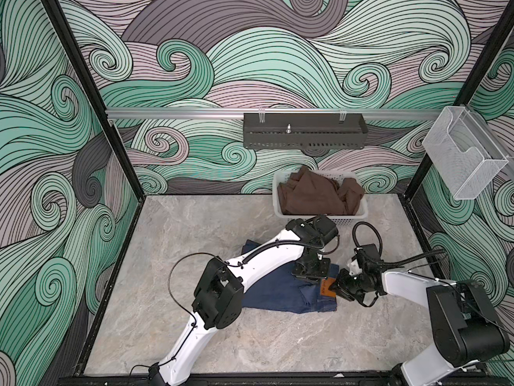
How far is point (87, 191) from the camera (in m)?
0.922
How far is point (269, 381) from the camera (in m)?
0.780
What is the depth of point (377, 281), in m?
0.705
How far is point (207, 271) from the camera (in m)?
0.568
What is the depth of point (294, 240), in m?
0.635
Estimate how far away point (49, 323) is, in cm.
74.7
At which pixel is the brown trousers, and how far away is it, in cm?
(306, 191), 113.5 cm
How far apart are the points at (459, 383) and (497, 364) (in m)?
0.144
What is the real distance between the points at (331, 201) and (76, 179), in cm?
88.3
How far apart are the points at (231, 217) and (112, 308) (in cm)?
53.2
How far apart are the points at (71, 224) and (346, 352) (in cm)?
89.8
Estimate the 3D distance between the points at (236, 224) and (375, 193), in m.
0.654
